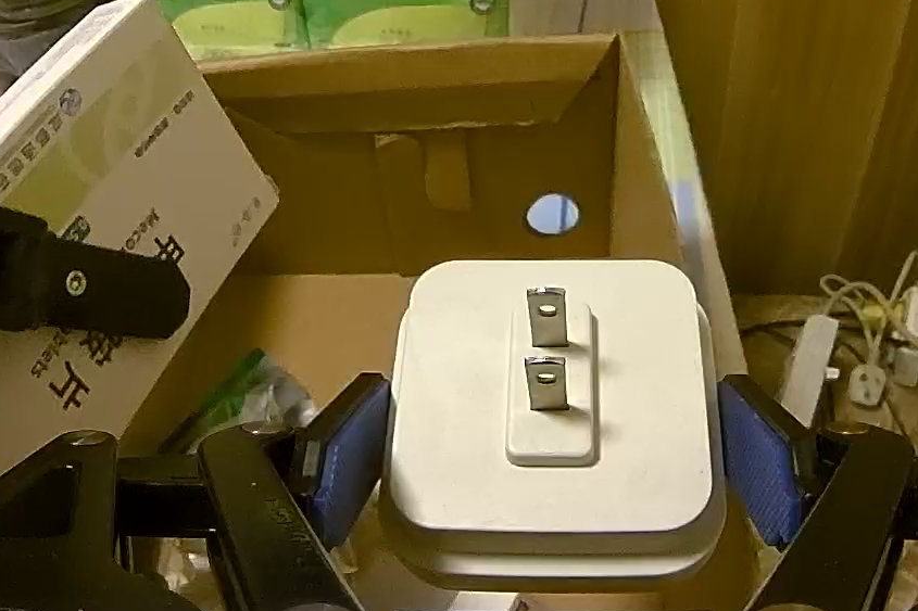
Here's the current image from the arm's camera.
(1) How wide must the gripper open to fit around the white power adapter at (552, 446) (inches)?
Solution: 1.9 inches
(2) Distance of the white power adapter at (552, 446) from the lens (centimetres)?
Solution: It's 11.3 centimetres away.
